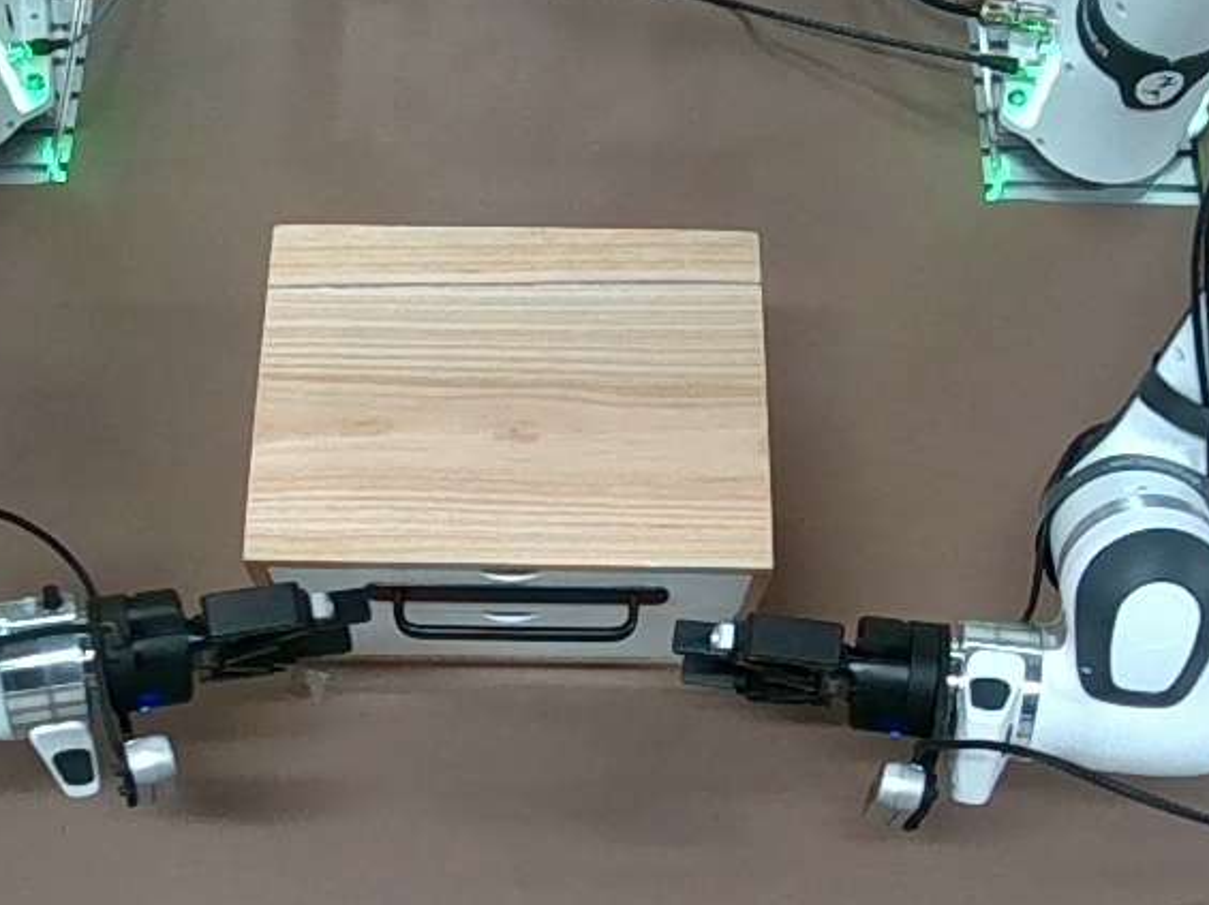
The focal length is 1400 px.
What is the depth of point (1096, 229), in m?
1.25
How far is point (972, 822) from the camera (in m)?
1.07
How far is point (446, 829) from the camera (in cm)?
107.3
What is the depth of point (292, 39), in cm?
131.2
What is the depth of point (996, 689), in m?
0.83
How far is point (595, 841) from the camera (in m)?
1.07
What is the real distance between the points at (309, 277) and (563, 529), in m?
0.26
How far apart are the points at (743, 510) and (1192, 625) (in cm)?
28.0
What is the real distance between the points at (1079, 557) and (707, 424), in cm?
25.7
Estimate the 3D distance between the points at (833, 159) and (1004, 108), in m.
0.17
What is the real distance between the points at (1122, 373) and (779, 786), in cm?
47.8
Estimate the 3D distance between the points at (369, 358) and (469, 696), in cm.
28.7
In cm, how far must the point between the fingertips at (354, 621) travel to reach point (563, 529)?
15.2
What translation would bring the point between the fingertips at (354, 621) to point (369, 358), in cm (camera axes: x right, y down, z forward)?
0.7, -18.2, 3.0
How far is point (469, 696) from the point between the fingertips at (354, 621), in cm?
20.1
